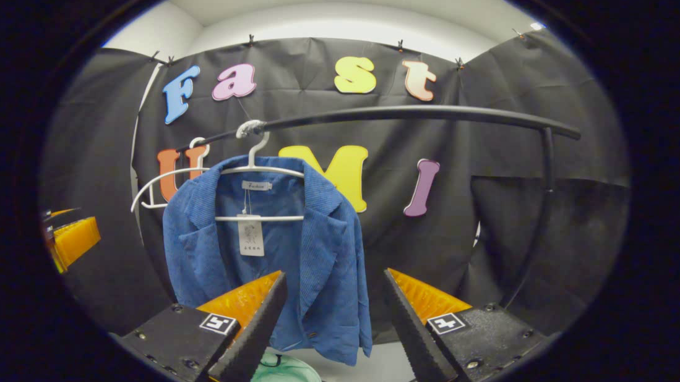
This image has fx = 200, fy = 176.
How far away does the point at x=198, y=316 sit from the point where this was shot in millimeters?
59 millimeters.
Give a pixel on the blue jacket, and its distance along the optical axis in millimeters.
x=314, y=259, 330 millimeters
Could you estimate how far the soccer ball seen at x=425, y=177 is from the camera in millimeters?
I can't see the soccer ball here.
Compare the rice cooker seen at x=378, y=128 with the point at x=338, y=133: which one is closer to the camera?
I can't find the rice cooker in this picture.
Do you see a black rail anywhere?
Yes.
